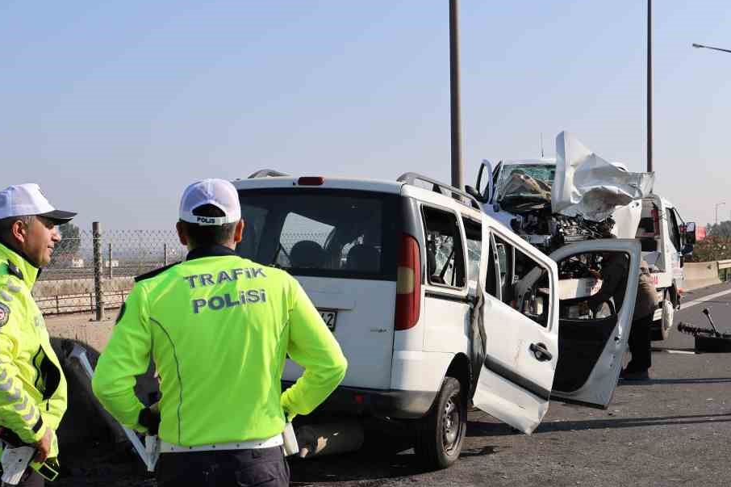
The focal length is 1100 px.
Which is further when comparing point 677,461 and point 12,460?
point 677,461

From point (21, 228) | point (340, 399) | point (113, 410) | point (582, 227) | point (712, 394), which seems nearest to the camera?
point (113, 410)

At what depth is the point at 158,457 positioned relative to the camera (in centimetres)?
331

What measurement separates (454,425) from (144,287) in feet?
16.1

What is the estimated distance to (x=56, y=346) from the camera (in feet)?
25.8

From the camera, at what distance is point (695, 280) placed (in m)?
32.7

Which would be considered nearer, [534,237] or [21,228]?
[21,228]

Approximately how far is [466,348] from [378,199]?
128 cm

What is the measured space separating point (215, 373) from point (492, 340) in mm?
5116

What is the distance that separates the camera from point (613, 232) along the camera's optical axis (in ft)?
50.1

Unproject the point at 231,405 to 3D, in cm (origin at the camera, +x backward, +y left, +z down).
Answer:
(-318, 39, 47)

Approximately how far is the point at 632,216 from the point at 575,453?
8.14 m

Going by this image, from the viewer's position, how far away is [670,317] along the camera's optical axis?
56.0ft

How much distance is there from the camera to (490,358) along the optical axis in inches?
319

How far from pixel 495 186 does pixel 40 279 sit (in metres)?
9.29

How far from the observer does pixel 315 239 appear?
7.27 m

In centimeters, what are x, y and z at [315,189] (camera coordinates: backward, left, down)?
(-732, 33, -35)

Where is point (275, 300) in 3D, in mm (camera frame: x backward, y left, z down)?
(-3309, 270, 170)

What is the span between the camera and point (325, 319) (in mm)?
7027

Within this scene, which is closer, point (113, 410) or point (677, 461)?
point (113, 410)

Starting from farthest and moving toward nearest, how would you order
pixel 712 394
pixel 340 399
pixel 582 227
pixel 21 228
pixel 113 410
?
pixel 582 227 → pixel 712 394 → pixel 340 399 → pixel 21 228 → pixel 113 410

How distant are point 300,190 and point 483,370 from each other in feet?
6.31

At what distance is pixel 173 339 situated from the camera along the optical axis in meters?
3.20
